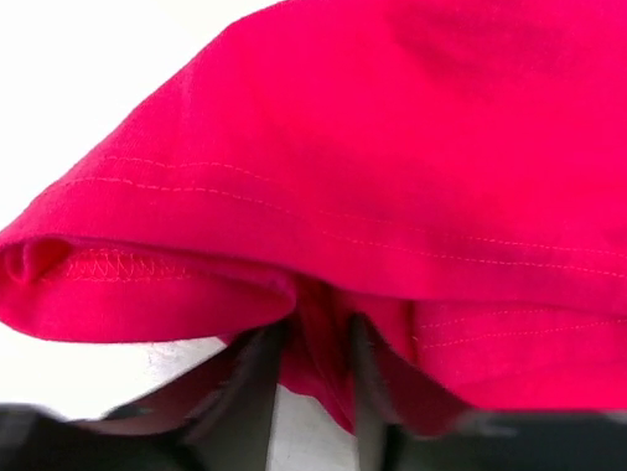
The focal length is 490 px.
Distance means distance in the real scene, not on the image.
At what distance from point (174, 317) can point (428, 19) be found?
10.0cm

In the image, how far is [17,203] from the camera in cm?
14.3

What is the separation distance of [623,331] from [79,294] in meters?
0.16

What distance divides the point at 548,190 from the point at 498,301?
0.122 feet

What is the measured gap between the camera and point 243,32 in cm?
12.5

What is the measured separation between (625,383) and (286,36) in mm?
154

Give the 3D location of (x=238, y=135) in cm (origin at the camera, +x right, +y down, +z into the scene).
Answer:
(-1.7, -2.3, 11.6)

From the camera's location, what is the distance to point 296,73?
0.418 ft

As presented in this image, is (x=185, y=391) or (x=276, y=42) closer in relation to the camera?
(x=185, y=391)

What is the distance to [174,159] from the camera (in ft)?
0.36

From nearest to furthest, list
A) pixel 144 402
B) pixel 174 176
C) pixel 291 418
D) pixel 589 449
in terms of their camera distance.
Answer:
pixel 589 449 → pixel 144 402 → pixel 174 176 → pixel 291 418

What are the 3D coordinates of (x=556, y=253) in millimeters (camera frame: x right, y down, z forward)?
(73, 5, 143)

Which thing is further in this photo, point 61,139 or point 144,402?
point 61,139

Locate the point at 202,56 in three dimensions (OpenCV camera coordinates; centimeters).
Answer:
(-2.7, -4.4, 12.2)

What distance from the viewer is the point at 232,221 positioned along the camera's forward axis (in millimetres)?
107

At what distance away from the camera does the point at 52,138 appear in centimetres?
14.1

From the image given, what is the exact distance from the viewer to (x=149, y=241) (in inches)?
3.90

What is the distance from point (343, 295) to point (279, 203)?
3.8cm

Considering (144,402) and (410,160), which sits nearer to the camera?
(144,402)

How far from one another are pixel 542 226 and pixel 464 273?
29 millimetres

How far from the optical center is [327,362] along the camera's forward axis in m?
0.14

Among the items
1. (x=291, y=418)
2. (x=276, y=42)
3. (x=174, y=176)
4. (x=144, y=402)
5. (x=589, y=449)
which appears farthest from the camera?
(x=291, y=418)

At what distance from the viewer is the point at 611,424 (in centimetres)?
3.1
